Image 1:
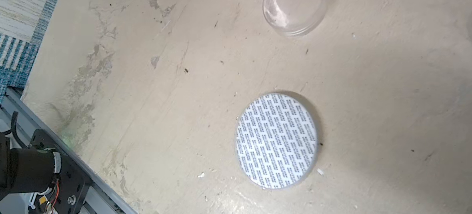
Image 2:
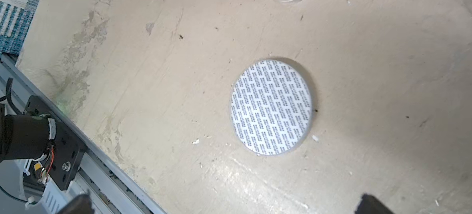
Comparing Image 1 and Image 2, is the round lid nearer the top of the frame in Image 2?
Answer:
Yes
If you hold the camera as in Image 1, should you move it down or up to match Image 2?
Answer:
Down
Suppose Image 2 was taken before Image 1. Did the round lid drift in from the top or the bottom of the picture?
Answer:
The top
